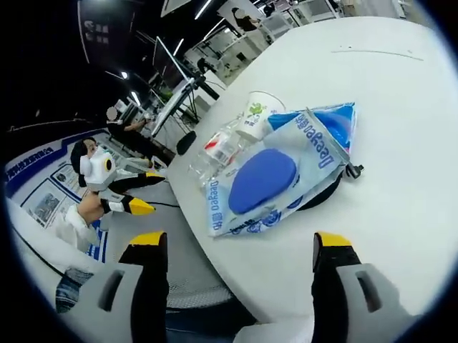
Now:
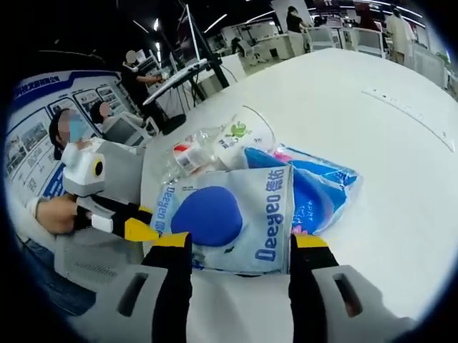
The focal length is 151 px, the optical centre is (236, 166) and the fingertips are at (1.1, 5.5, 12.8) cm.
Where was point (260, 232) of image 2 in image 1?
[312, 155]
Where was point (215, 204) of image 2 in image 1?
[264, 164]
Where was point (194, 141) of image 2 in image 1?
[220, 134]
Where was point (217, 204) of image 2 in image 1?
[266, 163]
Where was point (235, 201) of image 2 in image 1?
[280, 152]
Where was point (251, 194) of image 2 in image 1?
[289, 140]
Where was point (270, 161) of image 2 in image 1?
[291, 116]
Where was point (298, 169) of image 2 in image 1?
[313, 112]
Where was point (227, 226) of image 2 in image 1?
[285, 169]
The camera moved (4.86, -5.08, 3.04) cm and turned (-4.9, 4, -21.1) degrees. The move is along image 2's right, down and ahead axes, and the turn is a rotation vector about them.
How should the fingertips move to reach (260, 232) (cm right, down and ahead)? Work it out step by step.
In image 1: (312, 155)
Lens distortion: small
Corrected for the turn = (312, 155) rotated by (4.9, -4, 21.1) degrees = (301, 168)
Disparity in y = 168 − 232 = -64 px
Pixels from centre = 168 − 166 = 2 px
Depth = (focal length × move down − pixels from centre × move ahead) / disparity = (151 × (-5.08) − 2 × 3.04) / (-64) = (-767.08 − 6.08) / (-64) = -773.16 / (-64) = 12.1 cm
Right of the camera ≈ 2.0 cm
Down from the camera ≈ 5.7 cm
Offset = (right, down, depth) − fingertips = (2.0, 5.7, 12.1) − (1.1, 5.5, 12.8) = (0.9, 0.2, -0.7) cm
If I closed now, would that point be between the fingertips? yes
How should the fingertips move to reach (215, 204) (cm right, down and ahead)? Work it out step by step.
In image 1: (264, 164)
Lens distortion: small
Corrected for the turn = (264, 164) rotated by (4.9, -4, 21.1) degrees = (255, 160)
Disparity in y = 160 − 204 = -44 px
Pixels from centre = 160 − 166 = -6 px
Depth = (focal length × move down − pixels from centre × move ahead) / disparity = (151 × (-5.08) − (-6) × 3.04) / (-44) = (-767.08 − (-18.24)) / (-44) = -748.84 / (-44) = 17.0 cm
Right of the camera = (x − centre x) × depth / focal length = (215 − 236) × 17.0 / 151 = -2.4 cm
Down from the camera = (y − centre y) × depth / focal length = (204 − 166) × 17.0 / 151 = 4.3 cm
Offset = (right, down, depth) − fingertips = (-2.4, 4.3, 17.0) − (1.1, 5.5, 12.8) = (-3.5, -1.2, 4.2) cm
If I closed now, would that point be between the fingertips? no
